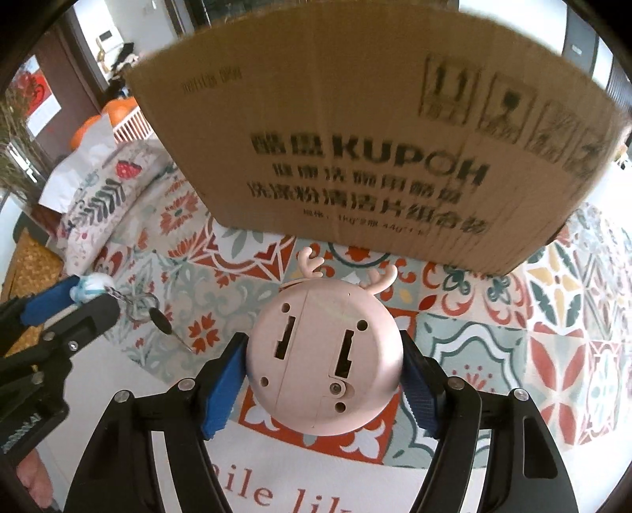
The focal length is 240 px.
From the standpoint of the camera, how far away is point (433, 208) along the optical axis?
109mm

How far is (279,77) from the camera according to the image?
67 millimetres

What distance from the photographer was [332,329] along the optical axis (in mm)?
92

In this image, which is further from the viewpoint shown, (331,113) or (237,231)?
(237,231)

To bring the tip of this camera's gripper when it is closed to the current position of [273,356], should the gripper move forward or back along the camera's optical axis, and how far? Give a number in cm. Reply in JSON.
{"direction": "back", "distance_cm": 3.4}

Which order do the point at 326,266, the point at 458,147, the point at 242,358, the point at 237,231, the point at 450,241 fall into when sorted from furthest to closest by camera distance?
the point at 237,231, the point at 326,266, the point at 450,241, the point at 242,358, the point at 458,147

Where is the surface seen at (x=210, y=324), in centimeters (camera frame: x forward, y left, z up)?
(16.0, 7.8, -3.8)

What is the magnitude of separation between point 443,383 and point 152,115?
18.3cm

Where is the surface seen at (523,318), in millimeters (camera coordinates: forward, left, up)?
(130, -150, -34)

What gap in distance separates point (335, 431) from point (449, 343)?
0.093m

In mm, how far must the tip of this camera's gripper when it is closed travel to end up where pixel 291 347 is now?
38

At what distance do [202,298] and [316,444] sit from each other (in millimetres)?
130

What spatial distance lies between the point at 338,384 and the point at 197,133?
13.5 centimetres

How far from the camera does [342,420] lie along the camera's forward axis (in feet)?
0.267

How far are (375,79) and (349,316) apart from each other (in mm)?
87

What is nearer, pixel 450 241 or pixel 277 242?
pixel 450 241

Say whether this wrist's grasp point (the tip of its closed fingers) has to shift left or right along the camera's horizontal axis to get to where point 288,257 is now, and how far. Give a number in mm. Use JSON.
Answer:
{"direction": "left", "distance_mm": 24}

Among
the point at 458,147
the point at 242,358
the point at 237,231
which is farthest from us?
the point at 237,231

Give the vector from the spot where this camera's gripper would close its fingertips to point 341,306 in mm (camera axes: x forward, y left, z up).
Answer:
(-35, -8, 23)

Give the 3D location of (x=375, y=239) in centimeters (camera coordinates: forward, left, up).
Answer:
(15.2, -3.6, 2.1)

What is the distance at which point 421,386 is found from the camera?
0.251 ft

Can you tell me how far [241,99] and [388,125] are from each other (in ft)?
0.197

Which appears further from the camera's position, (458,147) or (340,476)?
(340,476)

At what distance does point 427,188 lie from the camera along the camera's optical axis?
0.325 ft

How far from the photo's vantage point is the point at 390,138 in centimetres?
8.1

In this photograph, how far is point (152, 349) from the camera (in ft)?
0.513

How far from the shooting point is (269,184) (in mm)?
128
